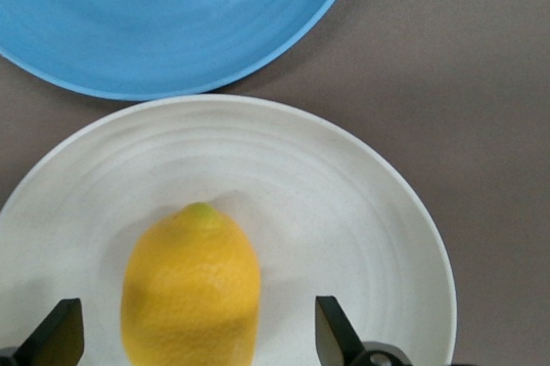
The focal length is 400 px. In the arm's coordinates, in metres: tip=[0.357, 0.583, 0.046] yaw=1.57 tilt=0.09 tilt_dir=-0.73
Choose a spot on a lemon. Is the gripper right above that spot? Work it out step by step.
Lemon: pixel (189, 304)
Going straight down, the gripper lands at: (199, 304)
Offset right in the image ~ -0.003 m
Offset up in the image ~ 0.004 m
Image right, in the arm's axes = (cos(yaw), sin(yaw)) = (cos(1.57), sin(1.57)) = (0.001, 1.000)
Image up, in the arm's axes = (-sin(yaw), cos(yaw)) = (-1.000, 0.001)
Move = offset right * image right + offset up * image up = -0.003 * (0.001, 1.000) + 0.004 * (-1.000, 0.001) = (-0.004, -0.003) m
Target = tip + move = (0.357, 0.583) + (-0.004, -0.003) = (0.353, 0.580) m
Distance to move = sqrt((-0.004)**2 + (-0.003)**2) = 0.005 m
Lined up (within 0.02 m)? 0.005 < 0.02, so yes
